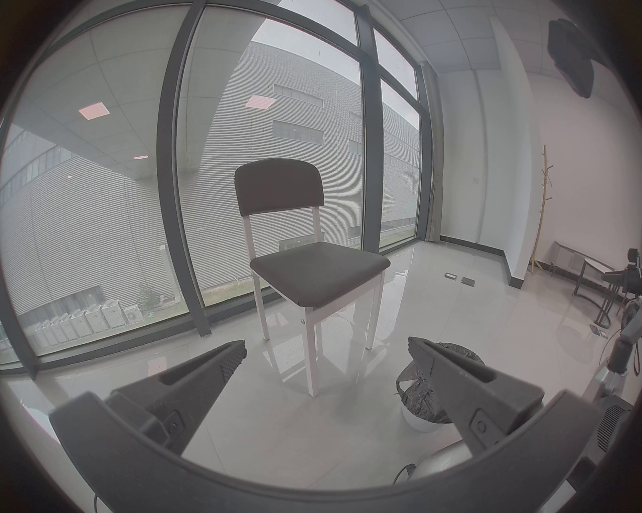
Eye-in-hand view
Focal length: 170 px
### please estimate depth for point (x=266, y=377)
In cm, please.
Around 58.3cm

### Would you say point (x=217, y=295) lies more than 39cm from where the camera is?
Yep

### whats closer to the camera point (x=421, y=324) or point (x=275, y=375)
Point (x=275, y=375)

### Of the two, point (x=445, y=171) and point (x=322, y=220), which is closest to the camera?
Point (x=322, y=220)

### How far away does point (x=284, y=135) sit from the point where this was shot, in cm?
Around 93.4cm

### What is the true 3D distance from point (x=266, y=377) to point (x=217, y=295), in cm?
Around 58.4cm

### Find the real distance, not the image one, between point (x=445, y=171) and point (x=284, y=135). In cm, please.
Around 260.6cm

